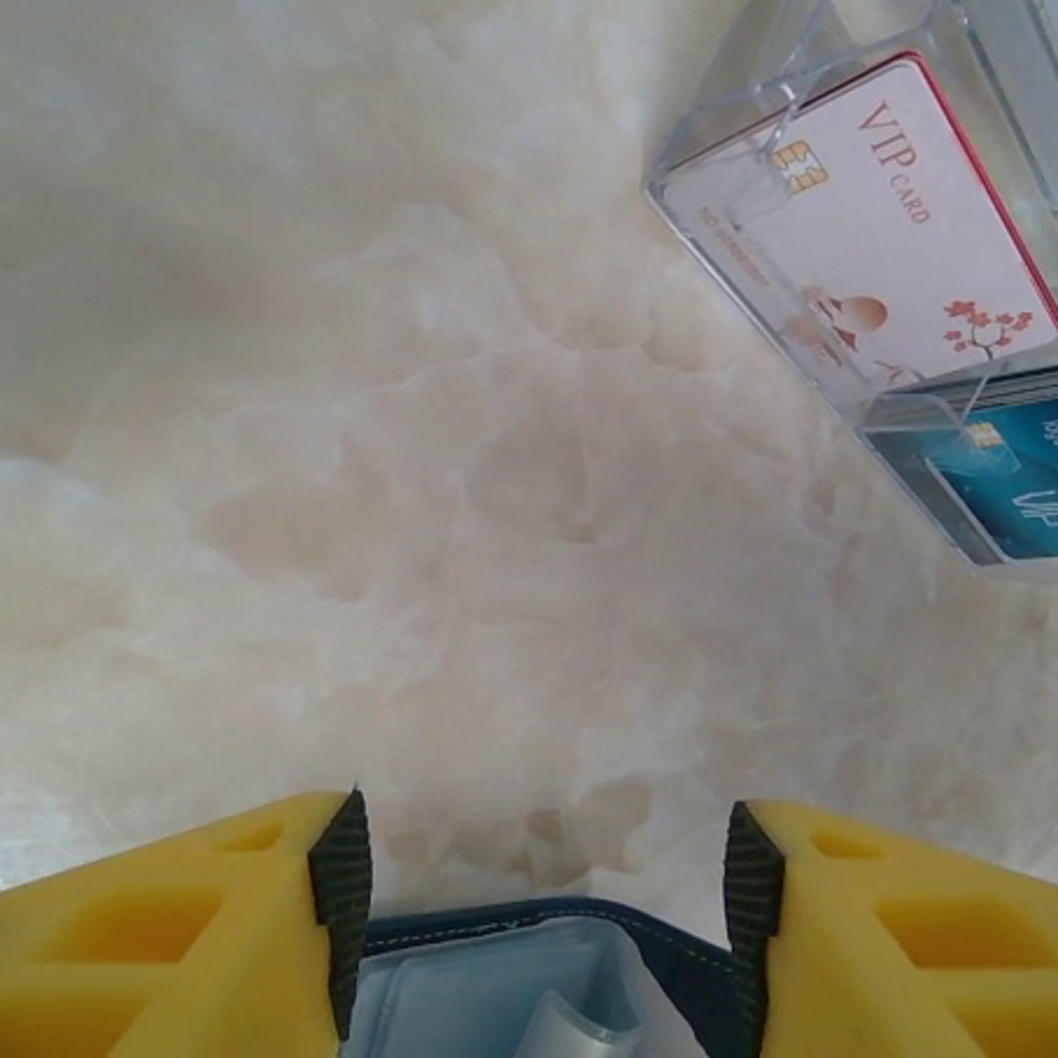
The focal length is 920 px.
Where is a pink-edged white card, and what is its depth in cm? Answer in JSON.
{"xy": [879, 259], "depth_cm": 20.0}
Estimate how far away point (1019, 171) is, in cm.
20.8
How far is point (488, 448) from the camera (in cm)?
18.6
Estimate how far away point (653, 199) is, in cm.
19.8
